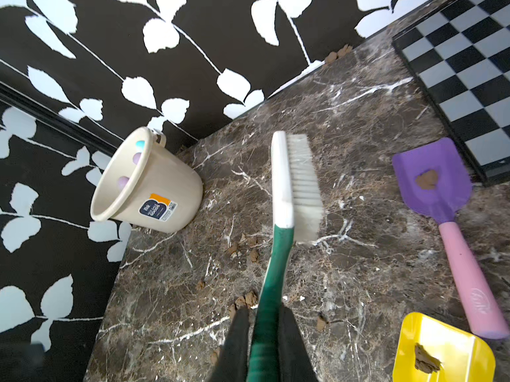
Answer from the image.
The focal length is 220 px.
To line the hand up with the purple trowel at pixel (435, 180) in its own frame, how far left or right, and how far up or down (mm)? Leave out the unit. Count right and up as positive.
209, -24
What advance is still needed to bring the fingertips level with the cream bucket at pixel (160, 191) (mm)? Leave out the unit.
356
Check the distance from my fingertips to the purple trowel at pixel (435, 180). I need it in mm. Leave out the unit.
280
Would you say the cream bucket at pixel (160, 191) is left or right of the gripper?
left
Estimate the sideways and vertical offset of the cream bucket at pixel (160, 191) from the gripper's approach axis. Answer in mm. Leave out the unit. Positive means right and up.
-219, -128
